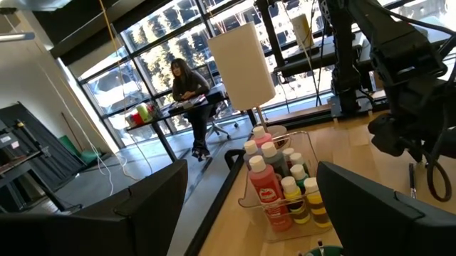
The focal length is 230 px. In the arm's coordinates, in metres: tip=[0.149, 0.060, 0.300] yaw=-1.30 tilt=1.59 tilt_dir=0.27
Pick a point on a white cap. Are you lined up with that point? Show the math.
White cap: at (268, 148)
Where the gripper would land if lowered straight down: below the picture
Gap right in the picture ≈ 0.014 m
Gap up in the picture ≈ 0.334 m
Picture right, in the arm's axes = (cos(yaw), sin(yaw)) = (cos(-1.30), sin(-1.30)) = (0.267, -0.964)
Picture up, in the arm's axes = (-sin(yaw), cos(yaw)) = (0.964, 0.267)
Move = gap right · picture right + gap up · picture up = 0.014 · (0.267, -0.964) + 0.334 · (0.964, 0.267) = (0.326, 0.076) m
New position = tip + move = (0.149, 0.060) + (0.326, 0.076) = (0.475, 0.136) m
Length of the move = √(0.326² + 0.076²) = 0.335 m
Lined up (within 0.02 m)? 0.335 ≥ 0.02, so no
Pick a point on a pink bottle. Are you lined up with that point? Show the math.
Pink bottle: at (261, 175)
Where the gripper would land if lowered straight down: below the picture
Gap right in the picture ≈ -0.015 m
Gap up in the picture ≈ 0.289 m
Picture right, in the arm's axes = (cos(yaw), sin(yaw)) = (cos(-1.30), sin(-1.30)) = (0.267, -0.964)
Picture up, in the arm's axes = (-sin(yaw), cos(yaw)) = (0.964, 0.267)
Move = gap right · picture right + gap up · picture up = -0.015 · (0.267, -0.964) + 0.289 · (0.964, 0.267) = (0.275, 0.092) m
New position = tip + move = (0.149, 0.060) + (0.275, 0.092) = (0.424, 0.152) m
Length of the move = √(0.275² + 0.092²) = 0.290 m
Lined up (within 0.02 m)? 0.290 ≥ 0.02, so no
